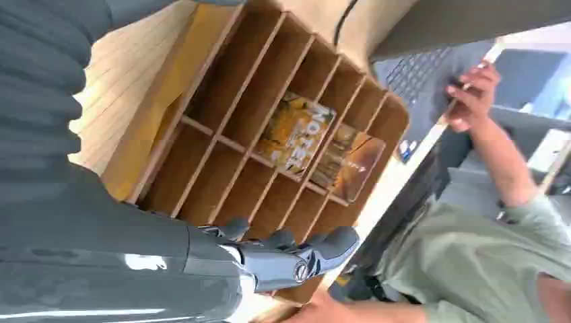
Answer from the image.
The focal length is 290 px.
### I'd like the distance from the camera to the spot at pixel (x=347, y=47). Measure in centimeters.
34 cm

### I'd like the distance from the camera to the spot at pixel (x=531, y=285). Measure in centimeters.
72 cm

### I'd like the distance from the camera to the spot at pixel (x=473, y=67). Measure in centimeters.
60 cm

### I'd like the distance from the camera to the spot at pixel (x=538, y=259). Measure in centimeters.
76 cm

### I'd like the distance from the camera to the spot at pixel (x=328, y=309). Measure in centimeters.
50 cm

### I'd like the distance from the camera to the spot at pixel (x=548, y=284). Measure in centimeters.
72 cm

